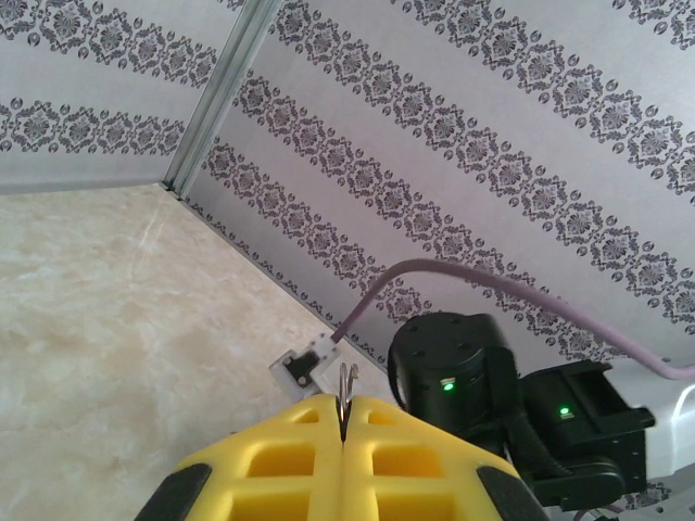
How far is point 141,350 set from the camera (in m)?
0.436

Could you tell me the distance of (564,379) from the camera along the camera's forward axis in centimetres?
28.8

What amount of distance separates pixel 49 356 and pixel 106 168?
386 millimetres

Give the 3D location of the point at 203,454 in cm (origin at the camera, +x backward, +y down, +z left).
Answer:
(-6.8, 3.0, 2.2)

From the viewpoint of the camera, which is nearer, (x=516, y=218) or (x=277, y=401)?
(x=277, y=401)

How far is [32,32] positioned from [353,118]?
42.1 centimetres

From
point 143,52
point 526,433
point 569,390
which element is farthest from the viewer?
point 143,52

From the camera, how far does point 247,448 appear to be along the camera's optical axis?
69mm

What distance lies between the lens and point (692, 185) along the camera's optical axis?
1.808 ft

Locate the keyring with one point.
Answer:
(348, 382)

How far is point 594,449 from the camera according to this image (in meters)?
0.248

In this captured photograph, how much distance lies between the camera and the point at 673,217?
22.26 inches

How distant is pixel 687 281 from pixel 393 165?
441mm

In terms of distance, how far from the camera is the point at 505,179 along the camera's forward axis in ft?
2.054

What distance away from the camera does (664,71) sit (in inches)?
21.08

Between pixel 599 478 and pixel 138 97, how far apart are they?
2.276 ft

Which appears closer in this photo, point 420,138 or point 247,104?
point 420,138

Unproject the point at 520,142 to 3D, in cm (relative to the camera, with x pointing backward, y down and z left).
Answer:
(-60.9, -17.4, -25.8)
